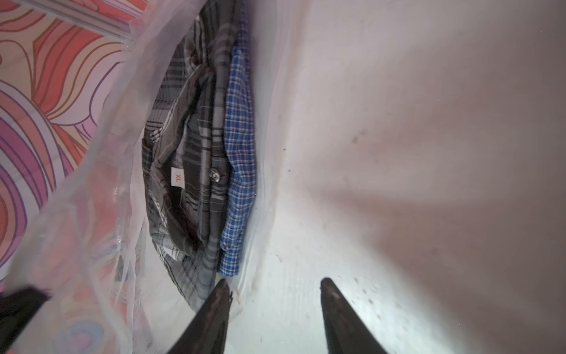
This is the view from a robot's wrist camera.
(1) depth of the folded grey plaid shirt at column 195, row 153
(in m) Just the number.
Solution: 0.194
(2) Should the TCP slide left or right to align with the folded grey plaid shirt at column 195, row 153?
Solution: left
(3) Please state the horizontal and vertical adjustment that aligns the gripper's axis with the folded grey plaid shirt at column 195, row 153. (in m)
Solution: left: 0.080 and up: 0.020
